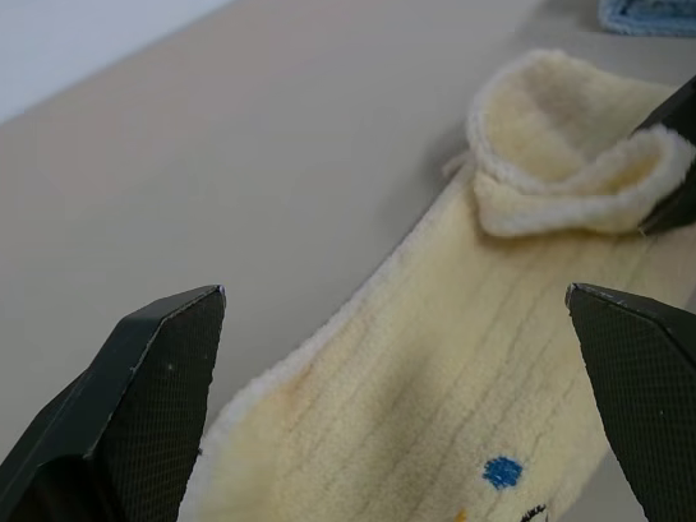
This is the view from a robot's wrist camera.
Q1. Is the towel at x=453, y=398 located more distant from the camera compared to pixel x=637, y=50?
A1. No.

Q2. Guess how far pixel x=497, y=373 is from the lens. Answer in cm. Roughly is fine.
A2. 17 centimeters.

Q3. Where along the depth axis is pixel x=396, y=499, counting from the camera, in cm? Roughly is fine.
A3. 15 centimeters.

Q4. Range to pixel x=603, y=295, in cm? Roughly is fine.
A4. 9 centimeters.

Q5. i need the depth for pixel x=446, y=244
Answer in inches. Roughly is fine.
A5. 9 inches.

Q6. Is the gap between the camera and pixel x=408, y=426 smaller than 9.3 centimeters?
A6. No.

